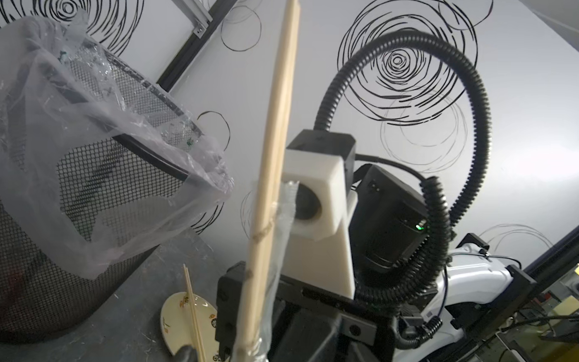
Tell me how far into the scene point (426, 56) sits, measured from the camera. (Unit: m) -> 0.726 meters, roughly.
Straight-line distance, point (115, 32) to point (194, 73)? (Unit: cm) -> Looks like 23.3 centimeters.
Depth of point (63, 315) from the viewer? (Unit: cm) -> Roughly 28.6 centimeters.
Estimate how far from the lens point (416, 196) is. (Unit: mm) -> 201 millimeters or so.
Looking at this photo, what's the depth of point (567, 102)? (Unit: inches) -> Point (567, 102) sits about 27.1 inches away.
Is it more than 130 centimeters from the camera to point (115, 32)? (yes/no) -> No
